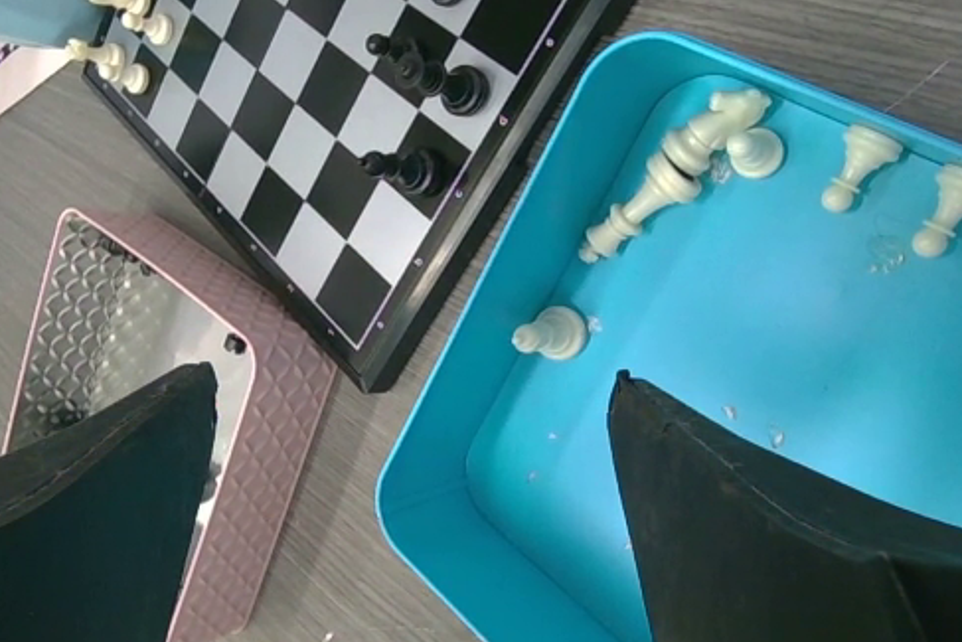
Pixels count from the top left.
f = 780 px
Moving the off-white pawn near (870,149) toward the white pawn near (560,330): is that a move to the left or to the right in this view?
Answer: left
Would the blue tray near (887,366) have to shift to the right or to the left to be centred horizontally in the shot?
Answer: left
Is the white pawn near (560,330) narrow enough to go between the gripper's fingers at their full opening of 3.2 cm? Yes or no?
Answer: yes
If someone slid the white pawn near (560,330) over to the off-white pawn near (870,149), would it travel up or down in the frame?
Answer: up
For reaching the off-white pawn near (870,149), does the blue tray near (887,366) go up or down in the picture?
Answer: up
